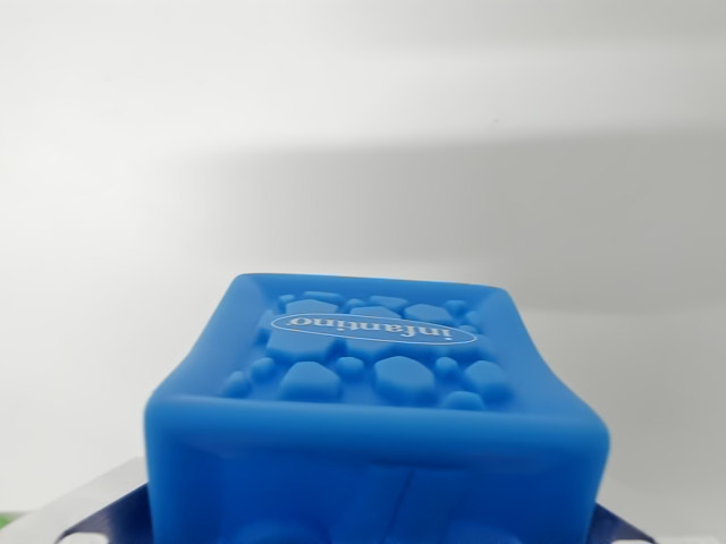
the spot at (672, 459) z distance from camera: 24.1 cm.
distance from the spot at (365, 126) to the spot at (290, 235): 4.8 cm.
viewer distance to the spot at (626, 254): 21.5 cm.
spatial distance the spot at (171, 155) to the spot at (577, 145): 14.3 cm.
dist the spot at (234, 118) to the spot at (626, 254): 15.1 cm.
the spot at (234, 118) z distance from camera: 20.0 cm.
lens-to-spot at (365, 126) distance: 20.1 cm.
